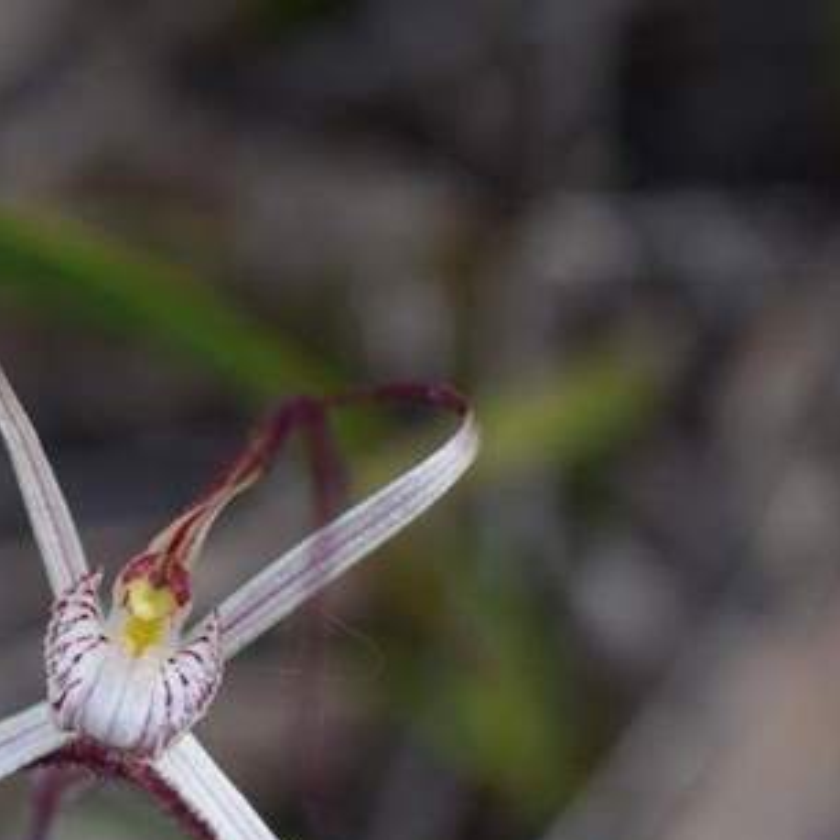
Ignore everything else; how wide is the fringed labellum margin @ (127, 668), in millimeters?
11 millimeters
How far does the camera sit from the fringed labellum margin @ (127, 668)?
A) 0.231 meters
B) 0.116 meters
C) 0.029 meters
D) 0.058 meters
A) 0.231 meters
